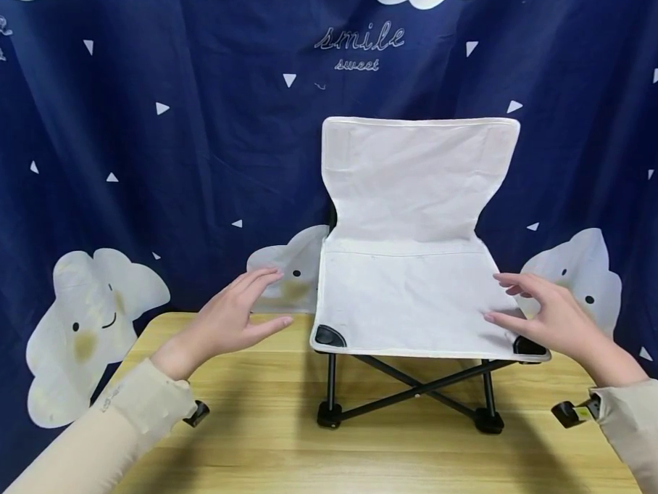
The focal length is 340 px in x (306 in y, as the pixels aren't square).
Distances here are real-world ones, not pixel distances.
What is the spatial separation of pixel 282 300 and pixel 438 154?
1.642 ft

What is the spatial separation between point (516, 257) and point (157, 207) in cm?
79.8

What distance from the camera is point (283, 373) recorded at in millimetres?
700

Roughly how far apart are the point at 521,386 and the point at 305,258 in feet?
1.724

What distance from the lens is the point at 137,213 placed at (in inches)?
28.88

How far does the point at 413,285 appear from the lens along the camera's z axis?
618 mm

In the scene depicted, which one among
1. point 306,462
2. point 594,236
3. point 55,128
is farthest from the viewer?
point 594,236

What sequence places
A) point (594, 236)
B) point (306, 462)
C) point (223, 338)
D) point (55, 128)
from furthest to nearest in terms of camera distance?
point (594, 236)
point (55, 128)
point (306, 462)
point (223, 338)

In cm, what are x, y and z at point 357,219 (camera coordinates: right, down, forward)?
(5.6, -6.1, 67.3)

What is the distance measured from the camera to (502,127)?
56.2cm

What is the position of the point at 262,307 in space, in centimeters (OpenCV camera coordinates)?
(-16.3, 16.5, 83.6)

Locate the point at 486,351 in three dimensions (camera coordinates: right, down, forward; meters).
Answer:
(0.215, 0.159, 0.465)

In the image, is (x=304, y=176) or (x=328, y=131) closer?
(x=328, y=131)

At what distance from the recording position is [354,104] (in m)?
0.611

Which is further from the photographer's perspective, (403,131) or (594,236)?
(594,236)

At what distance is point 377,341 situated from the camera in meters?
0.482

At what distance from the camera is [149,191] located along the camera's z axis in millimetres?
706

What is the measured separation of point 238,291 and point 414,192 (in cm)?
38.4

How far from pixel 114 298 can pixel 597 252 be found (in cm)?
103.3

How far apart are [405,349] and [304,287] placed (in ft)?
1.270

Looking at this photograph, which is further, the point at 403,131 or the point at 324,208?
the point at 324,208

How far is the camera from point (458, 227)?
666 mm

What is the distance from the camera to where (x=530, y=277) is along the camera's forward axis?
46.3 cm
